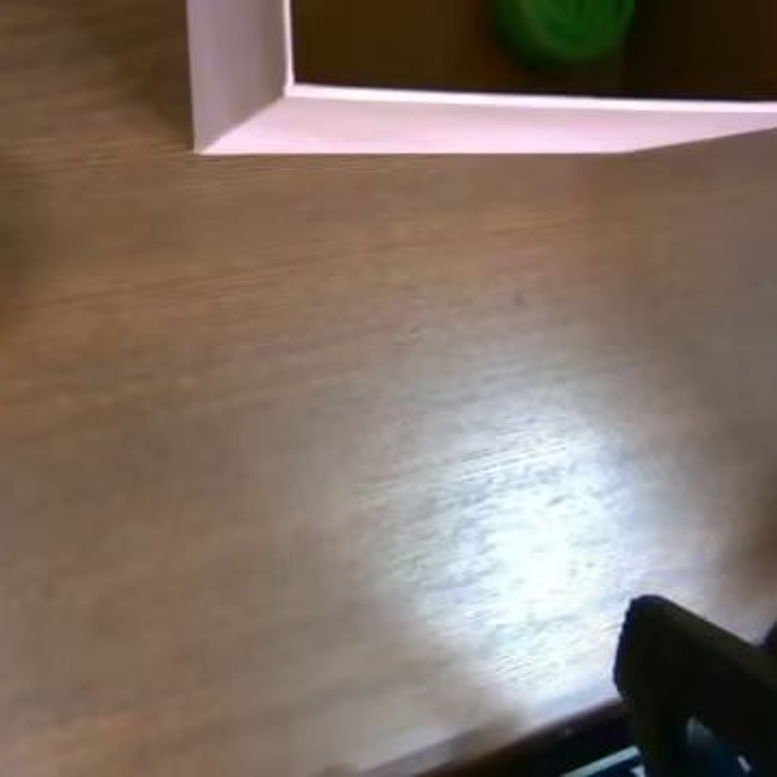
### Suppose you stand behind the camera facing the same way. Which shoulder, right or left, is the green disc closer to?
right

### From the camera's perspective, should a hand pushing the green disc sideways toward the gripper start on its left or right side?
right

